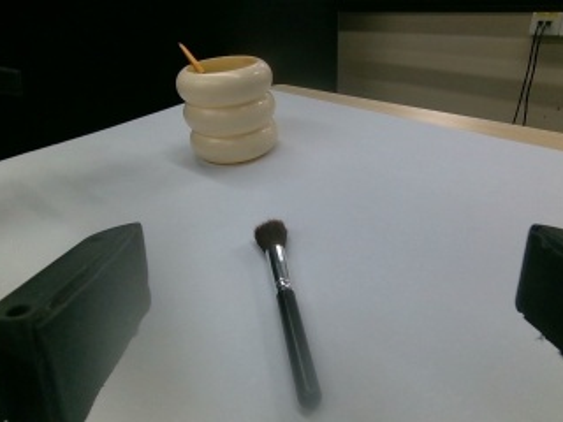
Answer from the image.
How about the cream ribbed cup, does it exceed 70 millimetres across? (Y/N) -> Y.
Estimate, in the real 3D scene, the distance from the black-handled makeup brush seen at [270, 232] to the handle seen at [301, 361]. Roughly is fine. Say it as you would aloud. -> One hundred eleven millimetres.
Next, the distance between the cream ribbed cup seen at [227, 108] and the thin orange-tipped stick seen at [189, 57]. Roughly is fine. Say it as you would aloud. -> Eighty-five millimetres.
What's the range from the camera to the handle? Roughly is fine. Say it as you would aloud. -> One hundred ninety-six millimetres.
